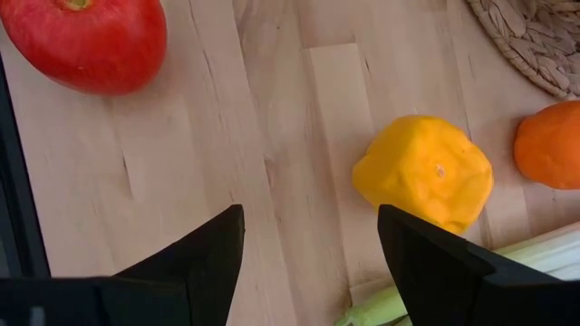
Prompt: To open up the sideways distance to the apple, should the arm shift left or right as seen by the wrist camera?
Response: right

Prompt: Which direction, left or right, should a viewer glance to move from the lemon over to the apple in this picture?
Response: left

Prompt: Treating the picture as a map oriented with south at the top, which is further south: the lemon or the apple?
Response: the apple

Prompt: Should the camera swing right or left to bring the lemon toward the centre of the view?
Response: right

